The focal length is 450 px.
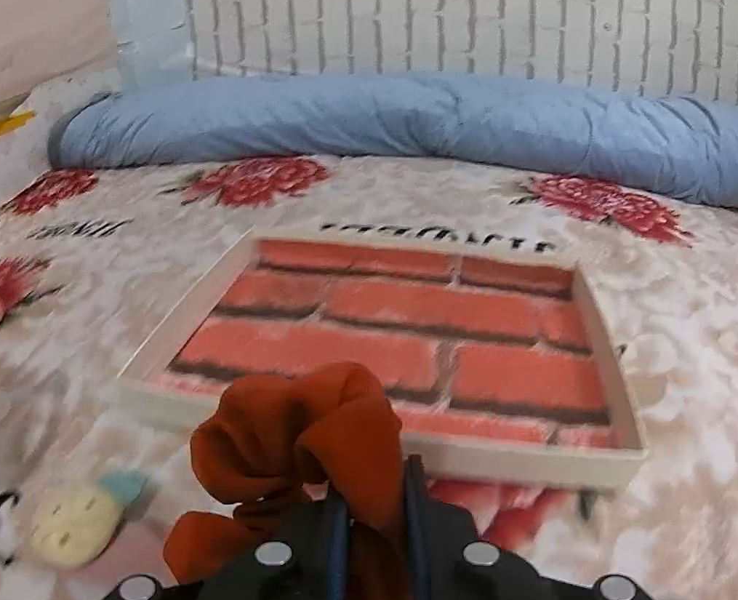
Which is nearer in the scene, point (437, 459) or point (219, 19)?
point (437, 459)

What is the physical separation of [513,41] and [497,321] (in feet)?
3.249

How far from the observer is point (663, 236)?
20.72 inches

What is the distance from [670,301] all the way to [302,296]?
364mm

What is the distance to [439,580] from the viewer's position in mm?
68

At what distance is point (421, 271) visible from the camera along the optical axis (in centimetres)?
43.2

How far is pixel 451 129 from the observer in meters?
0.760

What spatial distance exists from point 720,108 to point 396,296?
88.4cm

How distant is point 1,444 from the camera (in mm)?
243

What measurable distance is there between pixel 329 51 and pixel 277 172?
613mm

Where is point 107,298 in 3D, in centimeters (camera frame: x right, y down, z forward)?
(-27.2, -0.8, 41.2)

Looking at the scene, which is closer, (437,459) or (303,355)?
(437,459)

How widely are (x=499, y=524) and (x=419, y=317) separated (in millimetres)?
191

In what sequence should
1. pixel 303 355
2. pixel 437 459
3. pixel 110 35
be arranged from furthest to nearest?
pixel 110 35 → pixel 303 355 → pixel 437 459

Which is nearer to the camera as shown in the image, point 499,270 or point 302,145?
point 499,270

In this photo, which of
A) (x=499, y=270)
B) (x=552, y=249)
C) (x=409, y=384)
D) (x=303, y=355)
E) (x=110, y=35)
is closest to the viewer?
(x=409, y=384)

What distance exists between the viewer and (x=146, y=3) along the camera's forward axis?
106.3 cm

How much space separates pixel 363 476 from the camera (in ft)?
0.325

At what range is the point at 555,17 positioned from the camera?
0.933m

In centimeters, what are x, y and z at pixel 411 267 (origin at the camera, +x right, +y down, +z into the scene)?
(4.1, -3.2, 43.4)

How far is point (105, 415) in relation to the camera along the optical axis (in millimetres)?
277

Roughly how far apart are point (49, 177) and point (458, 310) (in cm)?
110.0

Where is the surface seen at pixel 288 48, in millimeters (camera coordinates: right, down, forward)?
(-228, -724, 1123)
